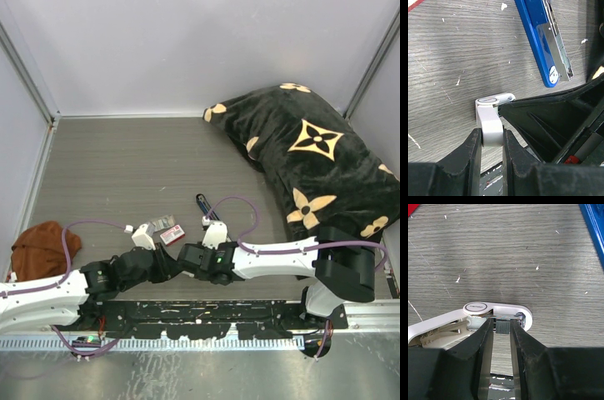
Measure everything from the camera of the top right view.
The forward offset of the blue stapler located at (x=542, y=39) from the gripper's fingertips along the tool axis is fifteen centimetres.
